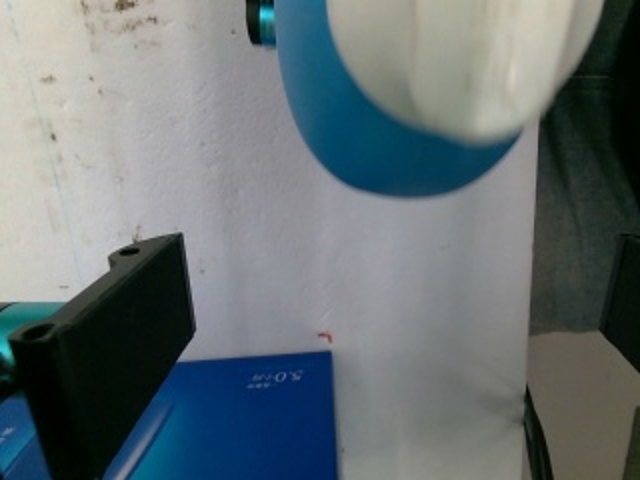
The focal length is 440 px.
How much distance separates the camera from the point at [579, 379]? Roughly is fine. Tell me briefly. The point at [579, 379] sits about 99 cm away.
Camera-to-point at [539, 295] range? Roughly is fine. Tell me briefly. Its depth is about 35 cm.
How far does the camera sit from the point at [235, 345]? Roughly is fine. Tell me briefly. It's about 30 cm away.
From the camera, how far is the point at [445, 301]? Roughly is fine. Tell me briefly. Maybe 29 cm.
how far is it the point at [635, 429] to the point at [579, 379]
Roughly is fine. Tell me briefly. About 24 cm.
Work out whether the point at [635, 429] or the point at [591, 279] is the more distant one. Tell me briefly. Looks like the point at [635, 429].
How far is the point at [591, 279] located from the point at [445, 301]? Roughly is fine. Tell me briefly. The distance is about 15 cm.
